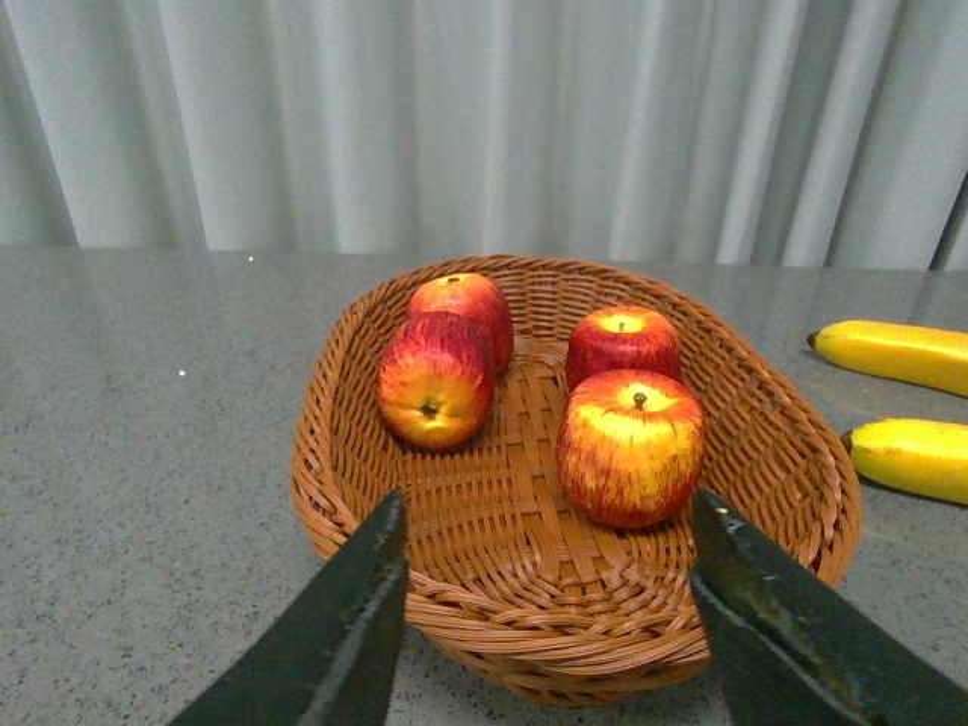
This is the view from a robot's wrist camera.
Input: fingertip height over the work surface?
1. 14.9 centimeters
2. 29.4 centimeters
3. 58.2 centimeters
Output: 1
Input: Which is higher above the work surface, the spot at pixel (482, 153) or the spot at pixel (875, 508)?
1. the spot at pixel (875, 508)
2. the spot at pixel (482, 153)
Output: 2
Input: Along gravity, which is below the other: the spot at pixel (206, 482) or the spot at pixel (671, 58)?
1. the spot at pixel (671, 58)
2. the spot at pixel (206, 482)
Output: 2
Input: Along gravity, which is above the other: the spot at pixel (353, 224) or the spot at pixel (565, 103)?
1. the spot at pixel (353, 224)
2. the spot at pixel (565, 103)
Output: 2
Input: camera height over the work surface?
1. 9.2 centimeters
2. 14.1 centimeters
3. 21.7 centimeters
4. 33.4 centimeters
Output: 3
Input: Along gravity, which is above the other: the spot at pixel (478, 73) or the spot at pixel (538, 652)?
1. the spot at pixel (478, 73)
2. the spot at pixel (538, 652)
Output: 1
